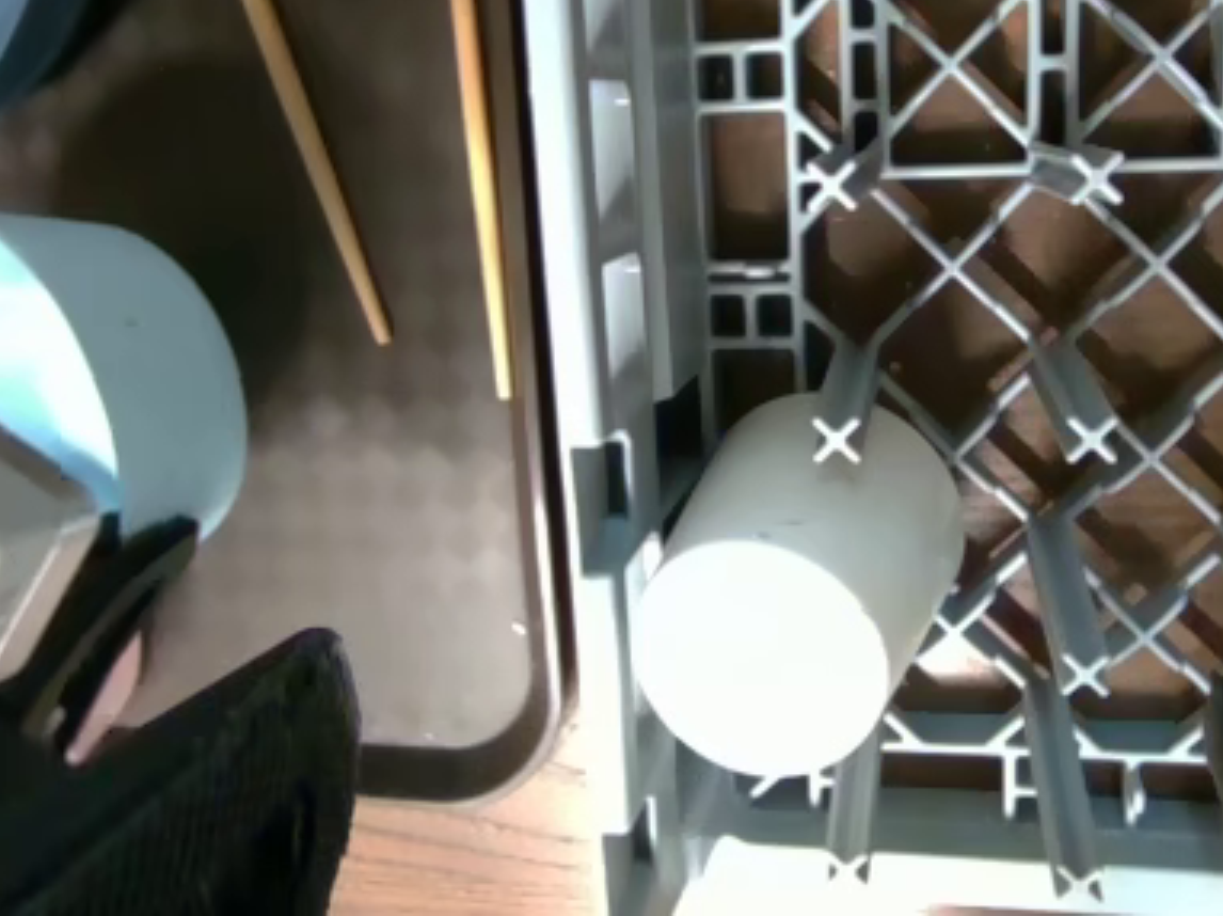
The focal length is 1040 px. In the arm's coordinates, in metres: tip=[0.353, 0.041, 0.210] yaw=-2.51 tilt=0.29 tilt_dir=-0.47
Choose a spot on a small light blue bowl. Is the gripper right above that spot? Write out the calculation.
Small light blue bowl: pixel (49, 366)
Spot straight below the gripper: (867, 351)
Error right in the image ~ -0.204 m
Error up in the image ~ -0.002 m
Image right, in the arm's axes = (cos(yaw), sin(yaw)) = (cos(-2.51), sin(-2.51)) = (-0.807, -0.590)
Image up, in the arm's axes = (-sin(yaw), cos(yaw)) = (0.590, -0.807)
Move = error right * image right + error up * image up = -0.204 * (-0.807, -0.590) + (-0.002) * (0.590, -0.807) = (0.163, 0.122) m
Target = tip + move = (0.353, 0.041) + (0.163, 0.122) = (0.516, 0.163) m
Length of the move = sqrt(0.163**2 + 0.122**2) = 0.204 m
Lined up (within 0.02 m)? 0.204 >= 0.02, so no
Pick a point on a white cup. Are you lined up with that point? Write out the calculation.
White cup: pixel (795, 578)
Spot straight below the gripper: (867, 351)
Error right in the image ~ -0.012 m
Error up in the image ~ -0.038 m
Image right, in the arm's axes = (cos(yaw), sin(yaw)) = (cos(-2.51), sin(-2.51)) = (-0.807, -0.590)
Image up, in the arm's axes = (-sin(yaw), cos(yaw)) = (0.590, -0.807)
Move = error right * image right + error up * image up = -0.012 * (-0.807, -0.590) + (-0.038) * (0.590, -0.807) = (-0.013, 0.038) m
Target = tip + move = (0.353, 0.041) + (-0.013, 0.038) = (0.340, 0.079) m
Length of the move = sqrt((-0.013)**2 + 0.038**2) = 0.040 m
Lined up (within 0.02 m)? 0.040 >= 0.02, so no
